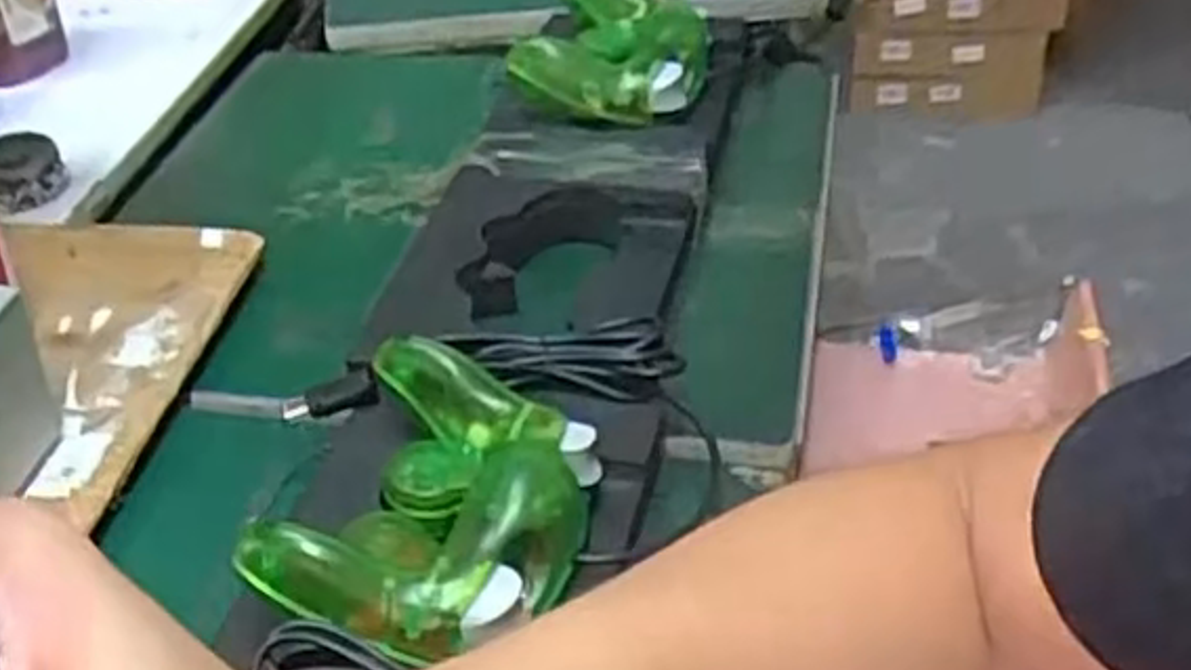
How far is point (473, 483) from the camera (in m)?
0.461
